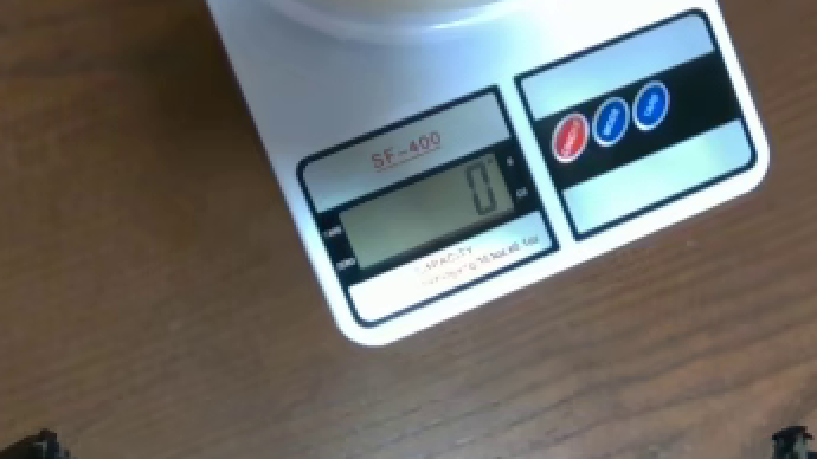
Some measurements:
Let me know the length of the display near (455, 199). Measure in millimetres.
51
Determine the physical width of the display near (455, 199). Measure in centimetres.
1.9
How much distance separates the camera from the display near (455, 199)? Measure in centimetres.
23.8
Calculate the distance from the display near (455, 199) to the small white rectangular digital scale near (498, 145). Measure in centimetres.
2.2
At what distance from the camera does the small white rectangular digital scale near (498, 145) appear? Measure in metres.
0.240
